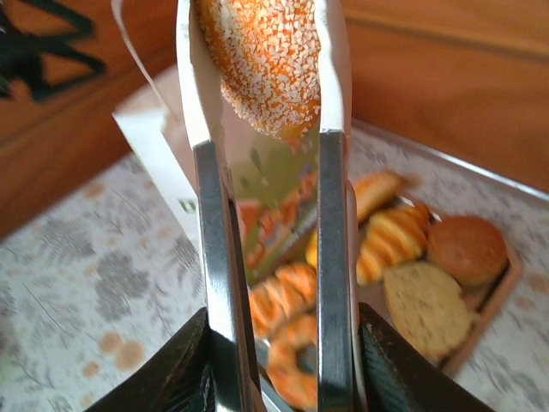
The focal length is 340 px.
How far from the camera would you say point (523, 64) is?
43.3 centimetres.
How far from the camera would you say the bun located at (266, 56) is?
11.5 centimetres.
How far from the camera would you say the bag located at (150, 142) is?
34.3 centimetres.
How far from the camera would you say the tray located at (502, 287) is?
41.3 centimetres.
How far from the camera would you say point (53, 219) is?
63.9 centimetres.
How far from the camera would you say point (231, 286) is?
8.3 centimetres.
